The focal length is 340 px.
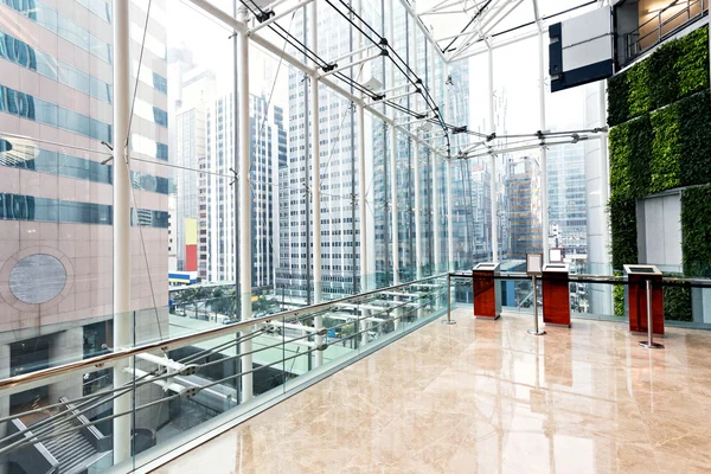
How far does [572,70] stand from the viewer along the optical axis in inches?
374

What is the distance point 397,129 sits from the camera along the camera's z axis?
30.5 ft

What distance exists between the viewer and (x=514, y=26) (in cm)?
1109

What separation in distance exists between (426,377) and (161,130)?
14.0 ft

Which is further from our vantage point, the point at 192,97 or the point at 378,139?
the point at 378,139

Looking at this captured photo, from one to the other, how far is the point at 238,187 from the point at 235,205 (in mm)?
272

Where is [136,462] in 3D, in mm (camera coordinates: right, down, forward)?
(-1417, 1464, 2234)

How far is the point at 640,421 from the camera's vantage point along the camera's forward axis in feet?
9.14

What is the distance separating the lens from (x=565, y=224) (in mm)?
10586

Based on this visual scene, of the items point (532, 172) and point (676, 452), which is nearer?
point (676, 452)

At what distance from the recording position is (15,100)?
3.11m

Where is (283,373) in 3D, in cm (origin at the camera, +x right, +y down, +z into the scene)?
(-68, 129, 325)

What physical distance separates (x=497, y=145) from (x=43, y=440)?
484 inches

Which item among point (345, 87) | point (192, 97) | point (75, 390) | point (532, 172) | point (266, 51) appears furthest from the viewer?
point (532, 172)

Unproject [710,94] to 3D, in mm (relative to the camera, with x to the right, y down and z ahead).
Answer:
(7398, -2976, 7184)

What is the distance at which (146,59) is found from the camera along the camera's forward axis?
411 centimetres

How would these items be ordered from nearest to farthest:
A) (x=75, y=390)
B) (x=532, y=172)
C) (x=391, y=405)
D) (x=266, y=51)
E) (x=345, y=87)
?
(x=75, y=390) → (x=391, y=405) → (x=266, y=51) → (x=345, y=87) → (x=532, y=172)

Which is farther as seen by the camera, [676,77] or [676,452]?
[676,77]

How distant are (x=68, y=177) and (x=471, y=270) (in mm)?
6585

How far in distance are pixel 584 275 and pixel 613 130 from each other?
5273 mm

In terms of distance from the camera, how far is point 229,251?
5.13m

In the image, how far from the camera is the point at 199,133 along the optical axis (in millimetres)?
4820

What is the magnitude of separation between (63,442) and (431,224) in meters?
10.2
